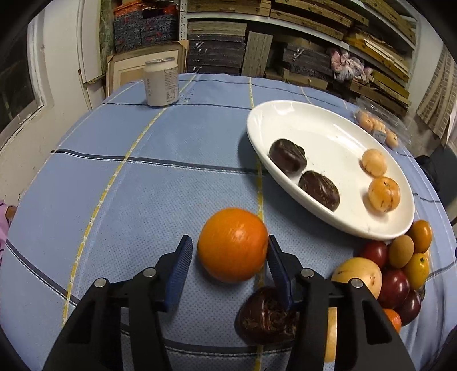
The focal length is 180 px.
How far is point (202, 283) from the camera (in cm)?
11.2
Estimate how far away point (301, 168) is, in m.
0.161
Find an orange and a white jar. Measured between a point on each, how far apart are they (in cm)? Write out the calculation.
Orange: at (232, 245), depth ≈ 9.2 cm
White jar: at (161, 82), depth ≈ 23.8 cm
Gap across the image ≈ 24.7 cm
Depth gap = 23.8 - 9.2 = 14.6 cm
Straight-line distance = √(gap across the image² + depth gap²) = √(24.7² + 14.6²) = 28.7 cm
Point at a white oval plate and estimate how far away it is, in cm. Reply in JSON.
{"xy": [286, 114], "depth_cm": 24.5}
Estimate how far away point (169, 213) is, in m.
0.145
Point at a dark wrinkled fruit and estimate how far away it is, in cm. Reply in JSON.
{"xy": [265, 315], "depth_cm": 8.5}
